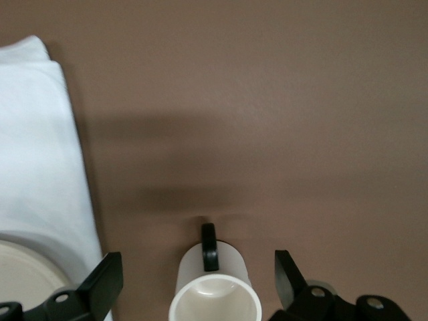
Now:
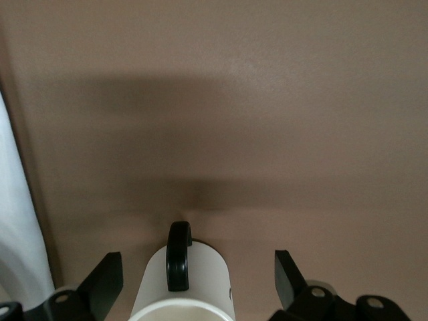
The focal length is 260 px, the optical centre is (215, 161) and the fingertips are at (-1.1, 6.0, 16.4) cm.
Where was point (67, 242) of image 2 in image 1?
[117, 246]
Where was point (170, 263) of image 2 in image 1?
[205, 252]
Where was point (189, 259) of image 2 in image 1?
[216, 252]
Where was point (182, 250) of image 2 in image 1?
[212, 241]
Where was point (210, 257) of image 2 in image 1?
[231, 251]
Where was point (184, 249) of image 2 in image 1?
[214, 241]
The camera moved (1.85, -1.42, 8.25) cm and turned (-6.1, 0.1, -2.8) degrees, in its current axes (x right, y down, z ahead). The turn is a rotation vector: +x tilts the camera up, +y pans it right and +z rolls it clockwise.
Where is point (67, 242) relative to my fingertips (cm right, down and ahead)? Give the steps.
Same point in image 1: (117, 246)
Lens distortion: small
With the camera's turn undone = (117, 246) rotated by (6.1, -0.1, 2.8) degrees = (116, 212)
Parallax in x = 116 - 67 = 49 px
Pixels from centre = 116 - 215 = -99 px
Depth = (focal length * move right - pixels from centre * move ahead) / parallax = (260 * 1.85 - (-99) * 8.25) / 49 = (481 - (-816.75)) / 49 = 1297.75 / 49 = 26.5 cm
Right of the camera: about -15.3 cm
Down from the camera: about 8.4 cm
Offset = (right, down, depth) - fingertips = (-15.3, 8.4, 26.5) - (-1.1, 6.0, 16.4) = (-14.2, 2.4, 10.1) cm
Between the fingers? no
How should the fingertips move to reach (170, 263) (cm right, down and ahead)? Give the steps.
Same point in image 1: (205, 252)
Lens distortion: small
With the camera's turn undone = (205, 252) rotated by (6.1, -0.1, 2.8) degrees = (201, 221)
Parallax in y = 221 - 263 = -42 px
Pixels from centre = 221 - 161 = 60 px
Depth = (focal length * move down - pixels from centre * move ahead) / parallax = (260 * (-1.42) - 60 * 8.25) / (-42) = (-369.2 - 495) / (-42) = -864.2 / (-42) = 20.6 cm
Right of the camera = (x - centre x) * depth / focal length = (170 - 215) * 20.6 / 260 = -3.6 cm
Down from the camera = (y - centre y) * depth / focal length = (263 - 161) * 20.6 / 260 = 8.1 cm
Offset = (right, down, depth) - fingertips = (-3.6, 8.1, 20.6) - (-1.1, 6.0, 16.4) = (-2.5, 2.1, 4.2) cm
Between the fingers? no
